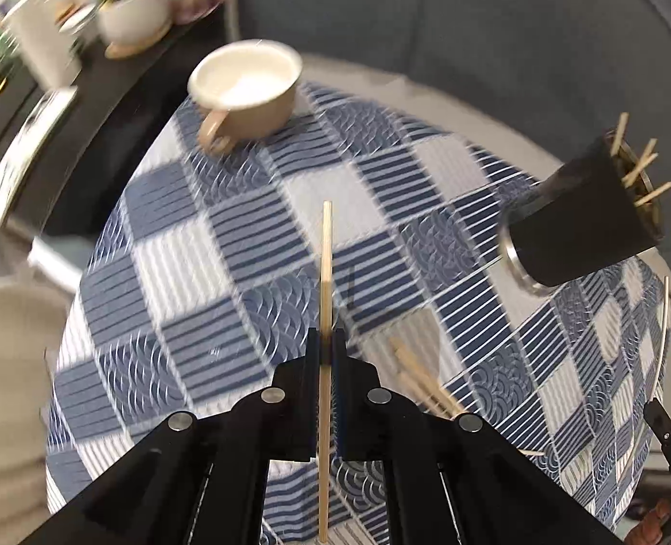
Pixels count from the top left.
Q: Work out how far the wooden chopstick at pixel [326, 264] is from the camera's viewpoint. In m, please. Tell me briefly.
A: 0.131 meters or so.
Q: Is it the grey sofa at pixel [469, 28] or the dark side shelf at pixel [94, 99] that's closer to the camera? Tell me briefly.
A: Closer: the dark side shelf
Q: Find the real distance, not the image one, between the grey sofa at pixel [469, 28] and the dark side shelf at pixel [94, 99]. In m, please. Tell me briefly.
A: Around 0.402 meters, point to point.
